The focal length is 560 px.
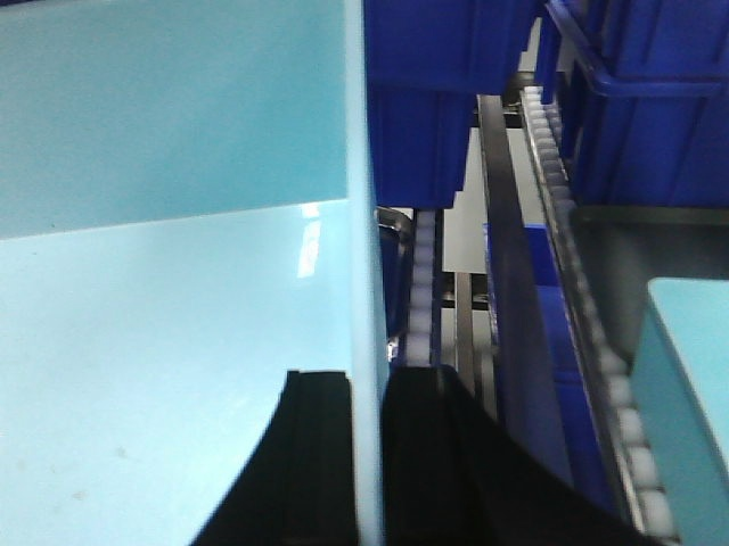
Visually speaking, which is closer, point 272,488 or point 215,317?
point 272,488

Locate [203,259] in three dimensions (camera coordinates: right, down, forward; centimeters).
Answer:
(-6.6, 0.2, 22.7)

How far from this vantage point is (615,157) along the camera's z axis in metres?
0.62

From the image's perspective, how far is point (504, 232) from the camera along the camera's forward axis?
0.66 metres

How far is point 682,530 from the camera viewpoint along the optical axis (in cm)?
37.4

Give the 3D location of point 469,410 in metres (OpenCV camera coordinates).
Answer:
(0.018, 0.027, 0.097)

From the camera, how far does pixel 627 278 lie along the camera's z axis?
57.1 cm

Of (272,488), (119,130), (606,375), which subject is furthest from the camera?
(606,375)

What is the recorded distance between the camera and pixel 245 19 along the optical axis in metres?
0.19

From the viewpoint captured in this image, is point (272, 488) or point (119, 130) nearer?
point (272, 488)

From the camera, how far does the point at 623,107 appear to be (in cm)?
58.6

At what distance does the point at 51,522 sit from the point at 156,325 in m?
0.08

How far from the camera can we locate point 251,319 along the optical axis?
0.22m

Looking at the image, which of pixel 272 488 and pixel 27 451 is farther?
pixel 27 451

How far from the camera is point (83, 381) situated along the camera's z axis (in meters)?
0.22

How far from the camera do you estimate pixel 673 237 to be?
0.62 m

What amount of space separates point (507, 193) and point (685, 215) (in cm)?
19.8

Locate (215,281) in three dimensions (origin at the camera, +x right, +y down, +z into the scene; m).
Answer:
(-0.060, 0.010, 0.224)

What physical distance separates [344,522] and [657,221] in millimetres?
660

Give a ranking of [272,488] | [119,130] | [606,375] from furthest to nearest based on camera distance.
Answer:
[606,375], [119,130], [272,488]

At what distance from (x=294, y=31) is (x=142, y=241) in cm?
10.6

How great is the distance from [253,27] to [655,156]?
550 mm

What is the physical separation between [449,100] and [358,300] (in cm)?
56.6
